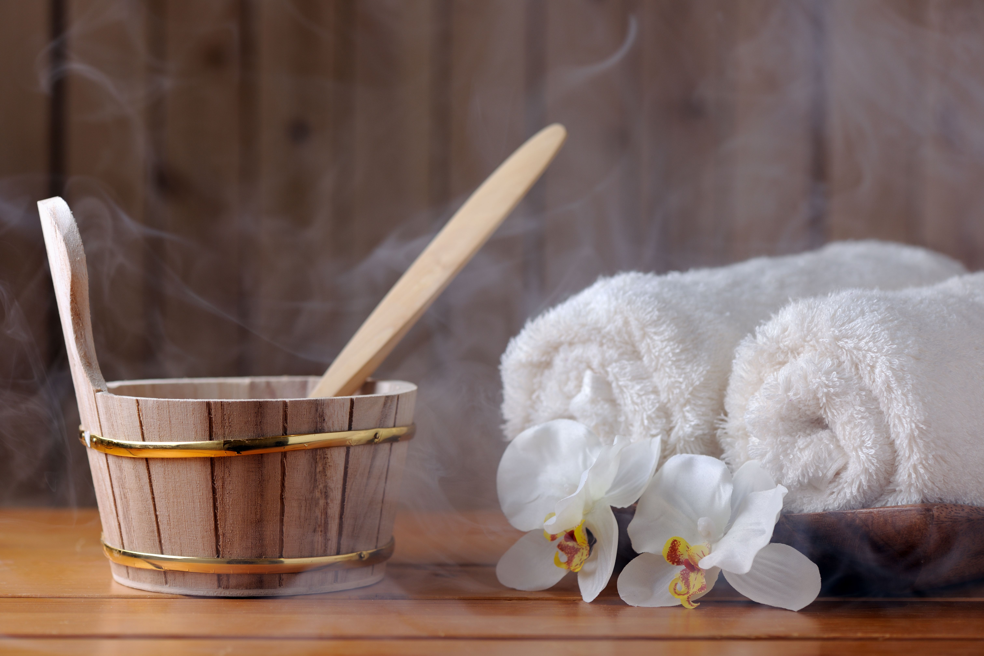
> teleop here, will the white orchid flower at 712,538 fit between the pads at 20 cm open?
Yes
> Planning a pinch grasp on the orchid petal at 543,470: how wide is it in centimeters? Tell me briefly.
About 5.1 cm.
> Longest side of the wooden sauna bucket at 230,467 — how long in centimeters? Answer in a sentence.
I'd say 16.7 cm.
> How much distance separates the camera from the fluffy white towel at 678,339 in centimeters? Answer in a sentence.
That's 59.9 cm.
